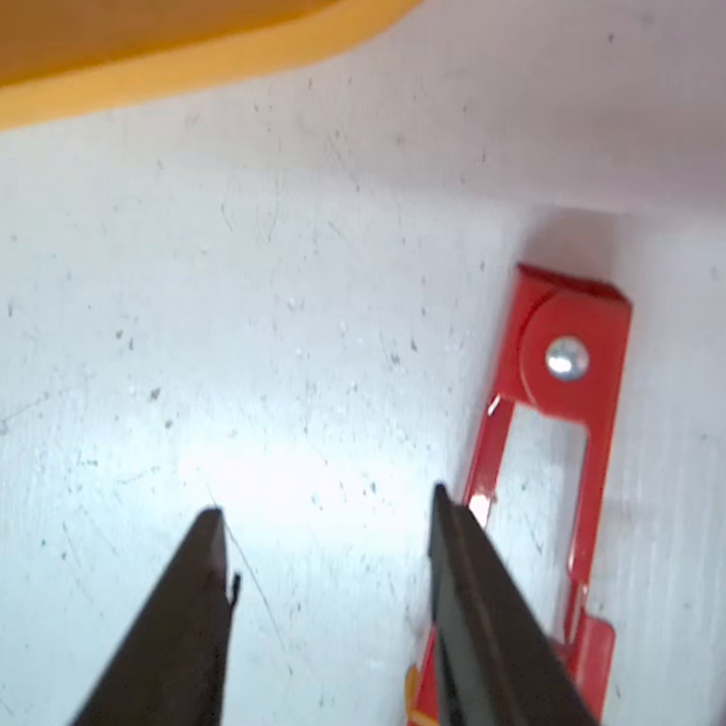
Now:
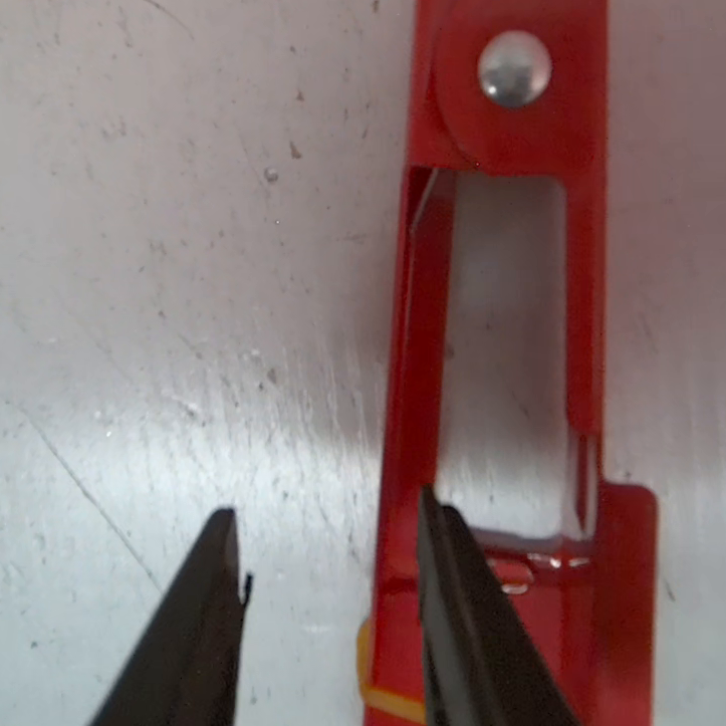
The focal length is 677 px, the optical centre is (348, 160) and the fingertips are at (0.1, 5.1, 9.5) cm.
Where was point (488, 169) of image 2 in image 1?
[542, 411]
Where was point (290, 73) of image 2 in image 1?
[419, 295]
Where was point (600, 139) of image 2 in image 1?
[614, 408]
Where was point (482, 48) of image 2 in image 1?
[549, 343]
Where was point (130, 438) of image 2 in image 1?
[269, 507]
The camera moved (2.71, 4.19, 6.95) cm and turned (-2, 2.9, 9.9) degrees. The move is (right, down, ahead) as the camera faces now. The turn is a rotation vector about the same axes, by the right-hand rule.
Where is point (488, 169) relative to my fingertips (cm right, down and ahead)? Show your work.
Same point in image 1: (542, 411)
Lens distortion: small, but non-square pixels can throw off triangulation
Estimated depth: about 9.7 cm
Right of the camera = (x - centre x) * depth / focal length = (488 - 348) * 9.7 / 677 = 2.0 cm
Down from the camera = (y - centre y) * depth / focal length = (169 - 160) * 9.7 / 677 = 0.1 cm
Offset = (right, down, depth) - fingertips = (2.0, 0.1, 9.7) - (0.1, 5.1, 9.5) = (1.9, -5.0, 0.2) cm
Between the fingers? no
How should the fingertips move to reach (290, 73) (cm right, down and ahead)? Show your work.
Same point in image 1: (419, 295)
Lens distortion: small, but non-square pixels can throw off triangulation
Estimated depth: about 12.8 cm
Right of the camera = (x - centre x) * depth / focal length = (290 - 348) * 12.8 / 677 = -1.1 cm
Down from the camera = (y - centre y) * depth / focal length = (73 - 160) * 12.8 / 677 = -1.6 cm
Offset = (right, down, depth) - fingertips = (-1.1, -1.6, 12.8) - (0.1, 5.1, 9.5) = (-1.2, -6.7, 3.3) cm
Between the fingers? no
